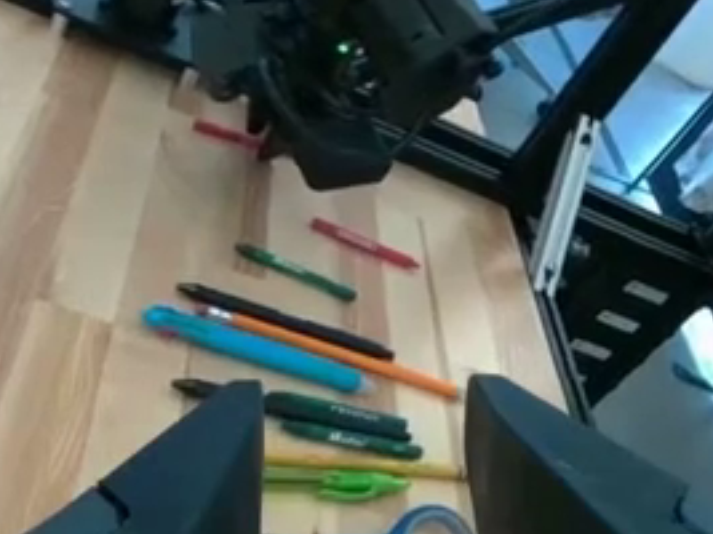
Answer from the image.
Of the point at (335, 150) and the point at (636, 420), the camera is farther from the point at (636, 420).
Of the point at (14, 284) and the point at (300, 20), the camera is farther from the point at (300, 20).
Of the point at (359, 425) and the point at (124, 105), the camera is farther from the point at (124, 105).
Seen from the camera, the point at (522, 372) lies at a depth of 625 mm.
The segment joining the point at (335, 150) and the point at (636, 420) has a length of 1909 mm.
